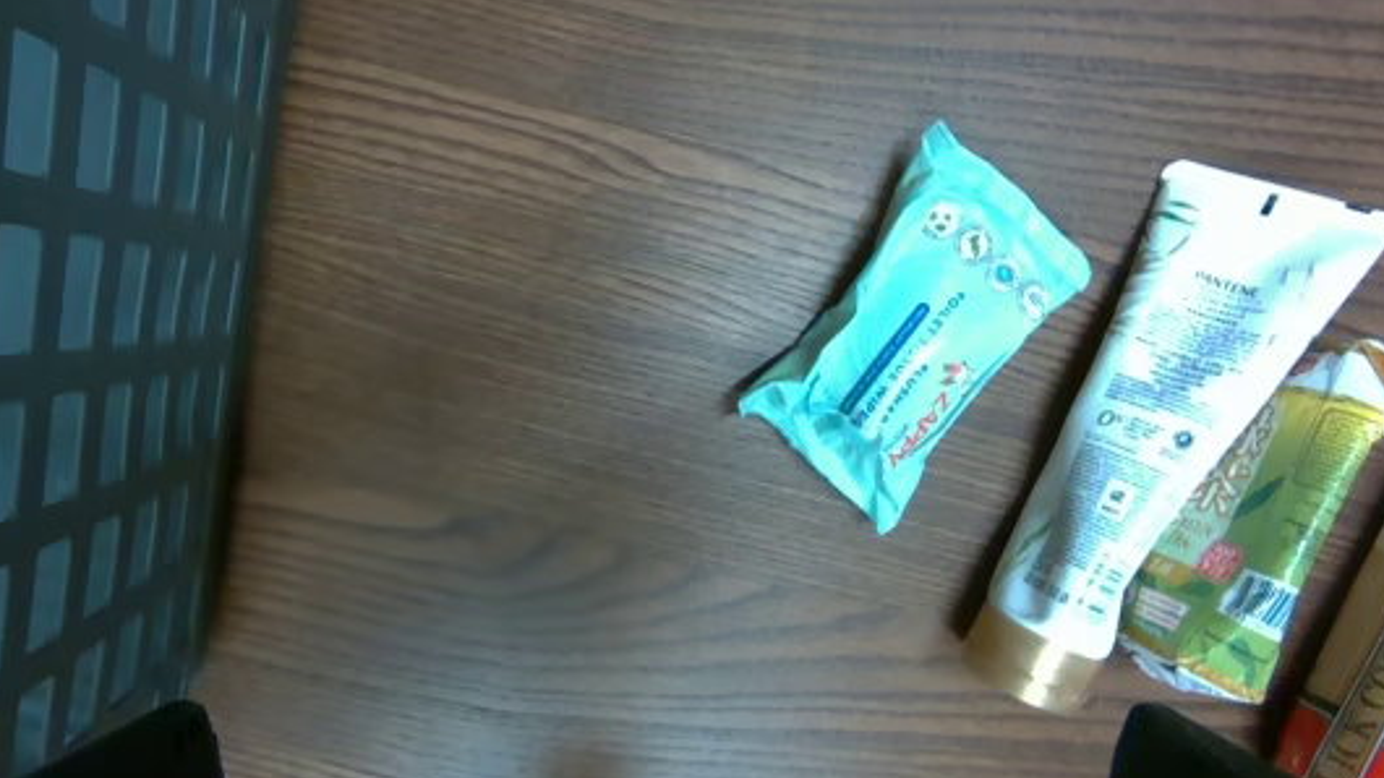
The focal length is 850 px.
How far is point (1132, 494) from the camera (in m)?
0.301
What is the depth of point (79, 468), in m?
0.205
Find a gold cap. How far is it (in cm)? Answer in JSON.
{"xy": [1017, 659], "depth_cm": 31.5}
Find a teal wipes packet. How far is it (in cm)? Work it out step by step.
Pixel: (975, 267)
Edges: (809, 457), (1020, 191)
Size in the image = sqrt((1020 - 809)**2 + (457 - 191)**2) = 340 px
True size ~ 12.3 cm
Depth = focal length * true size / size in the image = 850 * 12.3 / 340 = 30.8 cm
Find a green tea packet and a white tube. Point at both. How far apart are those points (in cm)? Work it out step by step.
Green tea packet: at (1218, 580), depth ~ 30.6 cm
White tube: at (1259, 251), depth ~ 30.5 cm
Gap across the image ~ 12.1 cm
Depth gap = 30.6 - 30.5 = 0.1 cm
Distance = sqrt(gap across the image**2 + depth gap**2) = sqrt(12.1**2 + 0.1**2) = 12.1 cm
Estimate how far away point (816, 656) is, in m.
0.357
